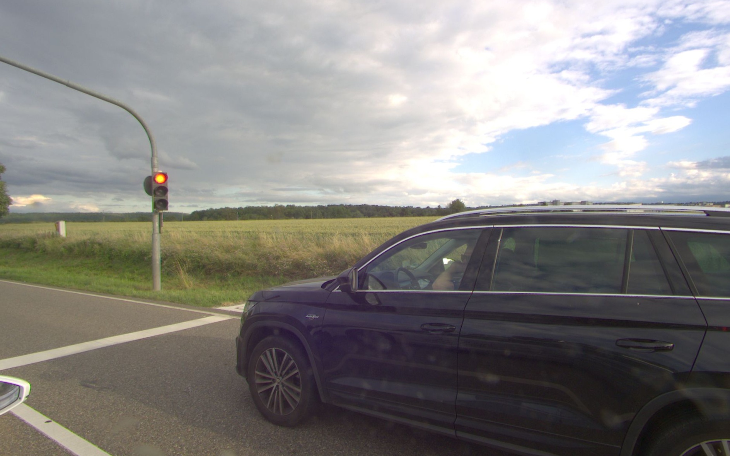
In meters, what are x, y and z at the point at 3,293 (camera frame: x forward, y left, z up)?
(10.54, 10.05, -1.76)

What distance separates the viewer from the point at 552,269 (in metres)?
2.17

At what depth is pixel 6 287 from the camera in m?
12.0

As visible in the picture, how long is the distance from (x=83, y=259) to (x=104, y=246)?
1220 millimetres

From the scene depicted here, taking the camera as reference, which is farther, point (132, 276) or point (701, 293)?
point (132, 276)

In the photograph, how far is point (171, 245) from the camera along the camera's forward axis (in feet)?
56.4

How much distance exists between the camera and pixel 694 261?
1.83 meters

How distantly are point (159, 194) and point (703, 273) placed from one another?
12.4 m

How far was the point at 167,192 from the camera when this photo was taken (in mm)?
11512

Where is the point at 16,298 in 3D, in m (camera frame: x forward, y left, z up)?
(9.53, 8.76, -1.72)

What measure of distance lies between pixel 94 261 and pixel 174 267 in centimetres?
742

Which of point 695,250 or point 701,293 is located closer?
point 701,293

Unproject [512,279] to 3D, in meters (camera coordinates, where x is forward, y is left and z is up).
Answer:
(2.20, -0.86, -0.29)

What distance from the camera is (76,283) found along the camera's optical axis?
494 inches

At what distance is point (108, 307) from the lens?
327 inches

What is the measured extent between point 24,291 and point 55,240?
1787 cm

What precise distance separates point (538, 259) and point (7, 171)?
5210 centimetres

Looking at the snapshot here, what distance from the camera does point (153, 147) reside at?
11463 mm

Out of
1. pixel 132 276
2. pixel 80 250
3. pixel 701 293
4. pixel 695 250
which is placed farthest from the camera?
pixel 80 250

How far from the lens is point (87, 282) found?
13.2 metres

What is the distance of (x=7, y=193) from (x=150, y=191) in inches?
1480

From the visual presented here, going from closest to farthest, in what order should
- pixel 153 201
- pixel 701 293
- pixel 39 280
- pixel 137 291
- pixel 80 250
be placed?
pixel 701 293 → pixel 137 291 → pixel 153 201 → pixel 39 280 → pixel 80 250

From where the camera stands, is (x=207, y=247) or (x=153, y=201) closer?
(x=153, y=201)
